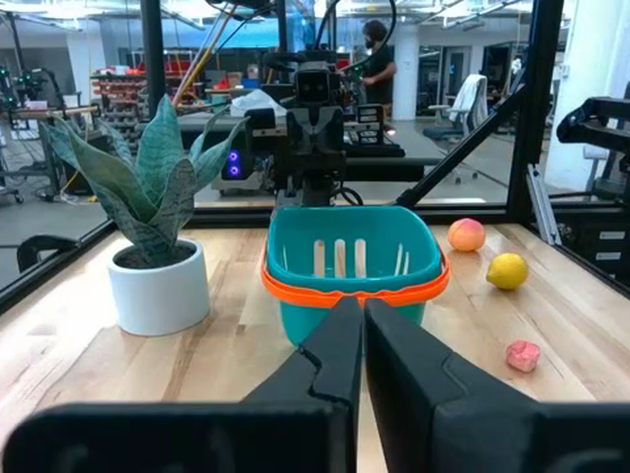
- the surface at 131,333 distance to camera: 44 cm
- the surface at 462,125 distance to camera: 372 cm
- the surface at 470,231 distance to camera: 62 cm
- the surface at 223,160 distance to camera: 46 cm
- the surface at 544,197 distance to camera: 71 cm
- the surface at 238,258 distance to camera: 62 cm
